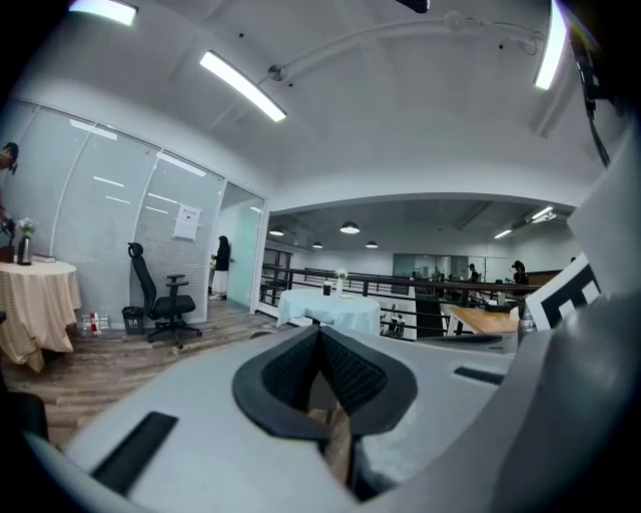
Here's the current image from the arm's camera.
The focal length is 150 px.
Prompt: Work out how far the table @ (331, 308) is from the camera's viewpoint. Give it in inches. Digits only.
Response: 44.2

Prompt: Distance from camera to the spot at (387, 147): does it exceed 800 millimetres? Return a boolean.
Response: true

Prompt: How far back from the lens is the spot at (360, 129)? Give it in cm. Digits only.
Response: 221.6

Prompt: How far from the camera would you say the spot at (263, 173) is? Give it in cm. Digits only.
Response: 277.0

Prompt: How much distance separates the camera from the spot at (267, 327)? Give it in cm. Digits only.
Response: 224.7

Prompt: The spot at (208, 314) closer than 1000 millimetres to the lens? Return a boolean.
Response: false

